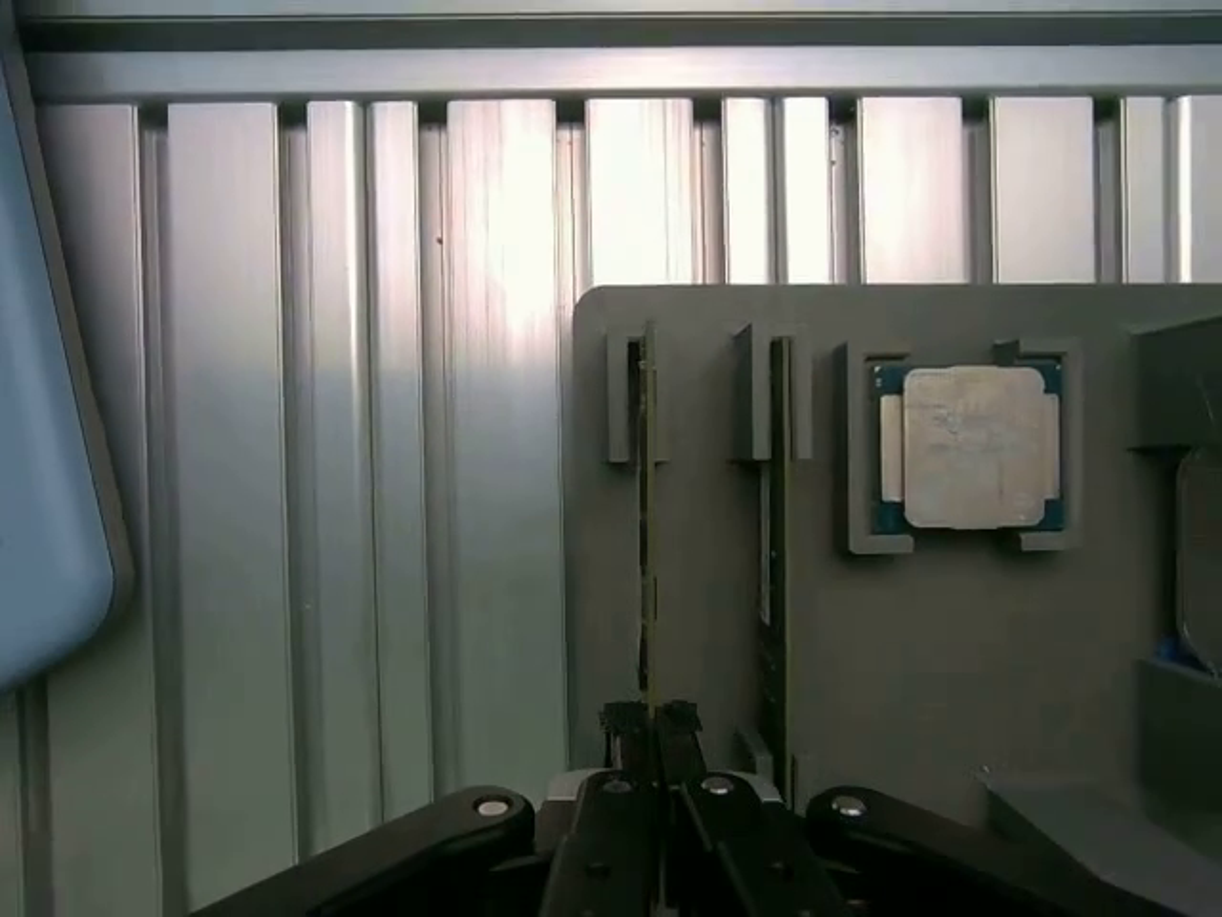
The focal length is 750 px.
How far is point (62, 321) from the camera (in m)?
0.19
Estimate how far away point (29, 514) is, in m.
0.18
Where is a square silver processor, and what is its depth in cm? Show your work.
Location: (982, 425)
Edges: (980, 367), (980, 528)
Size in the image = 528 − 367 = 161 px
Real size ≈ 4.3 cm
Distance from the camera = focal length × real size ÷ size in the image = 750 × 4.3 ÷ 161 = 20.0 cm
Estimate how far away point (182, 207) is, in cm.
21.4
